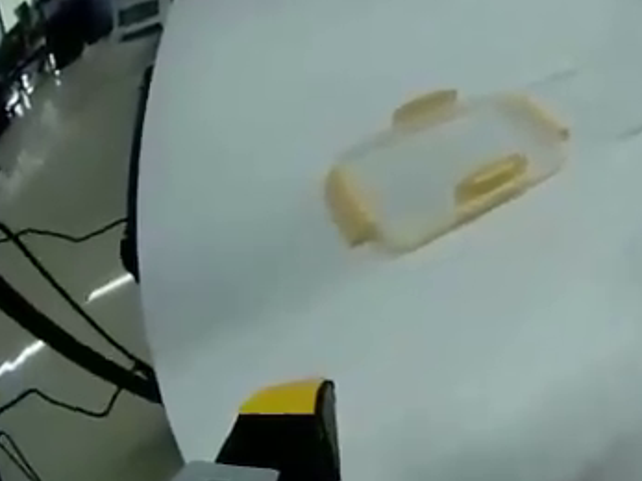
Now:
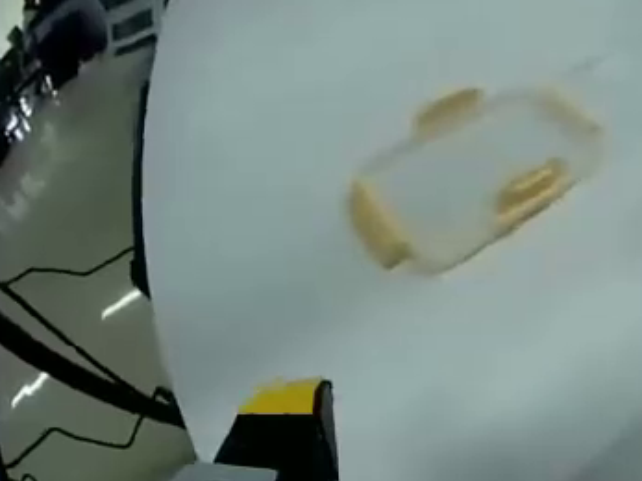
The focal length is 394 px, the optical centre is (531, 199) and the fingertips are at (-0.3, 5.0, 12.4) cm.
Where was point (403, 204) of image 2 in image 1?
[376, 191]
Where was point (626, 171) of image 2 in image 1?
[590, 173]
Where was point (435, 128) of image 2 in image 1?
[413, 125]
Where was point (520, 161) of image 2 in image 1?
[486, 157]
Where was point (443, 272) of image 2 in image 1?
[405, 253]
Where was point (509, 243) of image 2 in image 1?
[470, 230]
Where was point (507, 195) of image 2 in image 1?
[468, 186]
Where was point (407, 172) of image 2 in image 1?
[382, 163]
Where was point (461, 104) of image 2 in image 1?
[439, 104]
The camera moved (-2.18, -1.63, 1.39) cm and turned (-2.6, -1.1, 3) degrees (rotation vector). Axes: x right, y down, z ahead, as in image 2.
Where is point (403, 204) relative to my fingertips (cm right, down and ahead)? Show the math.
Match in image 1: (376, 191)
Lens distortion: small
Without the rotation = (376, 191) rotated by (2.6, 1.1, -3) degrees = (384, 181)
Shift in y = 181 - 204 = -23 px
Pixels from centre = 181 - 199 = -18 px
Depth = (focal length * move down - pixels from centre * move ahead) / shift = (394 * (-1.63) - (-18) * 1.39) / (-23) = (-642.22 - (-25.02)) / (-23) = -617.2 / (-23) = 26.8 cm
Right of the camera: about -9.0 cm
Down from the camera: about 0.4 cm
Offset = (right, down, depth) - fingertips = (-9.0, 0.4, 26.8) - (-0.3, 5.0, 12.4) = (-8.7, -4.6, 14.4) cm
If I closed now, would that point be between the fingertips? no
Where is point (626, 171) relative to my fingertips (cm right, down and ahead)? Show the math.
Match in image 1: (590, 173)
Lens distortion: small
Without the rotation = (590, 173) rotated by (2.6, 1.1, -3) degrees = (596, 152)
Shift in x = 596 - 626 = -30 px
Pixels from centre = 596 - 531 = 65 px
Depth = (focal length * move right - pixels from centre * move ahead) / shift = (394 * (-2.18) - 65 * 1.39) / (-30) = (-858.92 - 90.35) / (-30) = -949.27 / (-30) = 31.6 cm
Right of the camera: about 7.8 cm
Down from the camera: about -2.3 cm
Offset = (right, down, depth) - fingertips = (7.8, -2.3, 31.6) - (-0.3, 5.0, 12.4) = (8.1, -7.3, 19.2) cm
If I closed now, would that point be between the fingertips? no
